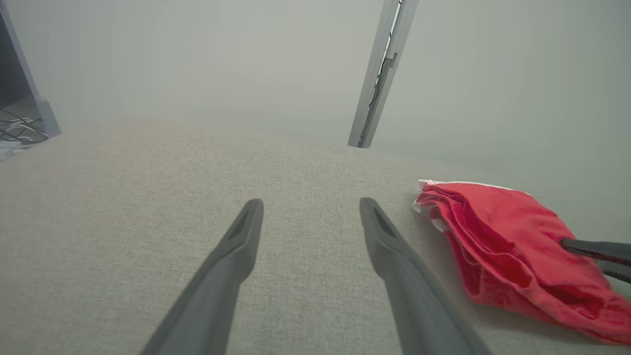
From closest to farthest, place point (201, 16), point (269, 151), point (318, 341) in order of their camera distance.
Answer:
1. point (318, 341)
2. point (269, 151)
3. point (201, 16)

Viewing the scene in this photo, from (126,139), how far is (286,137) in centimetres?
23.1

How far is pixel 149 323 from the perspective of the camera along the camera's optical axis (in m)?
0.145

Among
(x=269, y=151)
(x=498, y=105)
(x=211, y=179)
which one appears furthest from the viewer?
(x=498, y=105)

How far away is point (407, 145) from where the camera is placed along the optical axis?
70.8cm

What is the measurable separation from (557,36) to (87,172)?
906 millimetres

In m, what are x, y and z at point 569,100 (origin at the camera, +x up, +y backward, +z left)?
(0.190, -0.592, -0.660)

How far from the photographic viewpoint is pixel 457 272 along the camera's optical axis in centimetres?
20.9

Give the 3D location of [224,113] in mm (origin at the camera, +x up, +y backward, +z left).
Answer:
(167, -680, 252)

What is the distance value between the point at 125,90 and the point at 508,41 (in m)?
0.981

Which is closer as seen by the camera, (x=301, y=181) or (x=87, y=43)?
(x=301, y=181)

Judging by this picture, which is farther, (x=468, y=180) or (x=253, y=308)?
(x=468, y=180)

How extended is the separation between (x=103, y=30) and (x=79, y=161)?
51.3cm

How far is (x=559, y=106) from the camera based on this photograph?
60.4 centimetres

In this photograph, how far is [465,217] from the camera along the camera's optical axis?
19.6 cm

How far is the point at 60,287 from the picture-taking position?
0.152 meters

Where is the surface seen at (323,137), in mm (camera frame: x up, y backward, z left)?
(102, -706, -27)

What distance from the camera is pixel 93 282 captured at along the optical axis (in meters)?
0.159

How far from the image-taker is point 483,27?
53.1 centimetres

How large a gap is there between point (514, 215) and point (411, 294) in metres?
0.229

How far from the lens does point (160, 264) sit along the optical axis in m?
0.176

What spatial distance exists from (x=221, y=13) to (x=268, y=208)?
20.77 inches

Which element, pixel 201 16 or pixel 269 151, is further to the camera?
pixel 201 16
